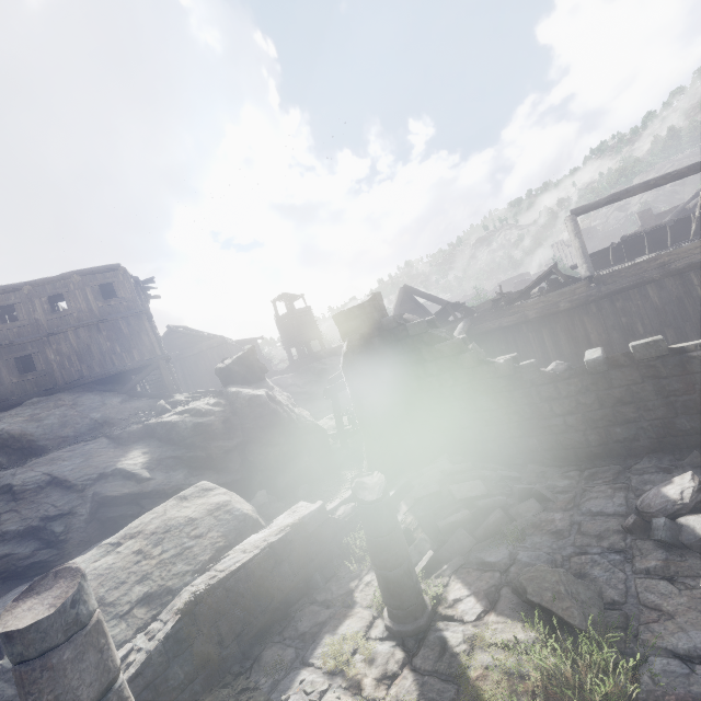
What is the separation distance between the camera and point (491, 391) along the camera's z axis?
29.9 feet

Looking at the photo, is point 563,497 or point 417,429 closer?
point 563,497

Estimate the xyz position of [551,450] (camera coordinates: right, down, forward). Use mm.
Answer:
(4923, 2455, 8586)

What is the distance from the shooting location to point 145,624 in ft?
21.5

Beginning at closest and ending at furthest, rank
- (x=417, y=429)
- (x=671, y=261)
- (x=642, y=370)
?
(x=642, y=370) < (x=417, y=429) < (x=671, y=261)

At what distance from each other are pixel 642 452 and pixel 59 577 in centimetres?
984

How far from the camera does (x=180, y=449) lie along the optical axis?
45.4ft

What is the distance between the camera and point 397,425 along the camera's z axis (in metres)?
10.6

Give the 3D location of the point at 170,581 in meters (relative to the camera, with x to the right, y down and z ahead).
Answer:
(-3.76, 4.81, 7.30)

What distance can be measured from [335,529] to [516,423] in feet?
16.9

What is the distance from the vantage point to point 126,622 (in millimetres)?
6551

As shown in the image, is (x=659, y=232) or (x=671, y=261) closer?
(x=671, y=261)

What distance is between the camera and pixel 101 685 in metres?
2.48

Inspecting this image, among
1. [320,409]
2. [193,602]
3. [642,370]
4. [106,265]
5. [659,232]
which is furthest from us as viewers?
[320,409]

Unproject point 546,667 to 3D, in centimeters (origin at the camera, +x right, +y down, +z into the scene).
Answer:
(227, 369, 408)

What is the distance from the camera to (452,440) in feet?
32.7

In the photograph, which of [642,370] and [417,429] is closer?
[642,370]

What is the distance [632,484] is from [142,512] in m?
13.2

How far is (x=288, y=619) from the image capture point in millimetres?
6293

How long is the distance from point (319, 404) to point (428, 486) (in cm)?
2360

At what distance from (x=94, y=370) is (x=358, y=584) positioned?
60.9ft

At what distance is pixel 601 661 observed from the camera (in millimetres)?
3693

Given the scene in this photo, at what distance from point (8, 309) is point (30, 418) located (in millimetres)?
8362
